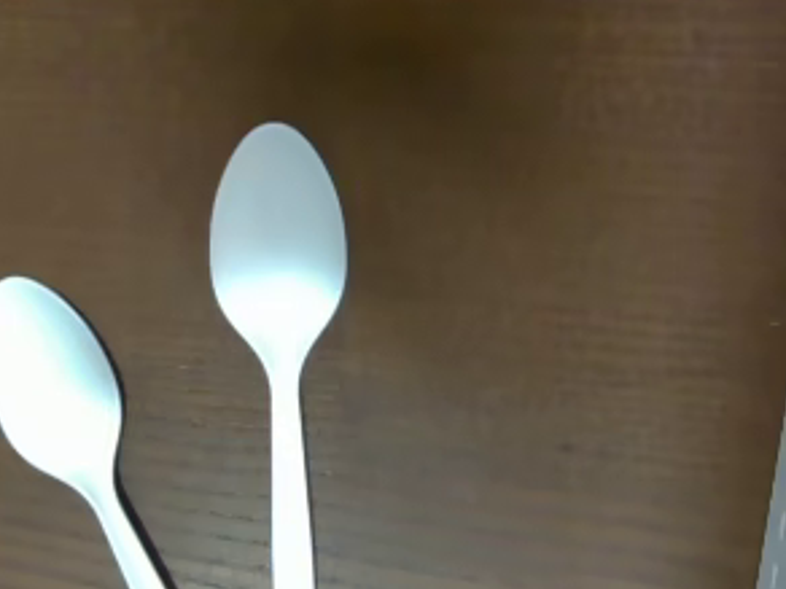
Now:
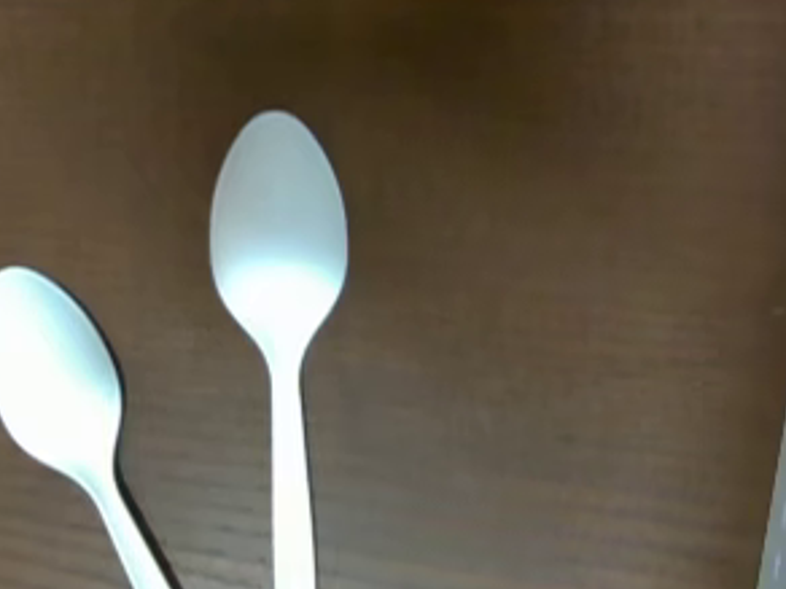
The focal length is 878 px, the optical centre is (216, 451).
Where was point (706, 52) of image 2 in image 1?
[703, 65]
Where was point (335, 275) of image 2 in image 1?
[334, 286]
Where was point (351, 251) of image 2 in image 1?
[350, 261]
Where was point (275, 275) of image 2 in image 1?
[274, 286]
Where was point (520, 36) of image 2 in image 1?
[518, 48]
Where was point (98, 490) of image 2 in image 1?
[98, 500]
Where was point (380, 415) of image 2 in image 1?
[379, 424]
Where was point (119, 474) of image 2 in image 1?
[119, 484]
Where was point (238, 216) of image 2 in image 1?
[238, 227]
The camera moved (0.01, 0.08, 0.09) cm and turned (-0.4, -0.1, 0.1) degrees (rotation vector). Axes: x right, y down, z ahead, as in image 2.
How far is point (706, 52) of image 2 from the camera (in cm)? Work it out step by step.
Same point in image 1: (703, 65)
Lens distortion: small
With the camera's turn undone = (703, 65) rotated by (0.4, 0.1, -0.1) degrees = (706, 56)
Shift in y = 56 − 52 = 4 px, too small to triangulate
Depth ≈ 22.1 cm
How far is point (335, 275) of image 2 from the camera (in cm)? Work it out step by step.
Same point in image 1: (334, 286)
Lens distortion: small
With the camera's turn undone = (334, 286) rotated by (0.4, 0.1, -0.1) degrees = (335, 279)
Shift in y = 279 − 275 = 4 px, too small to triangulate
Depth ≈ 23.9 cm
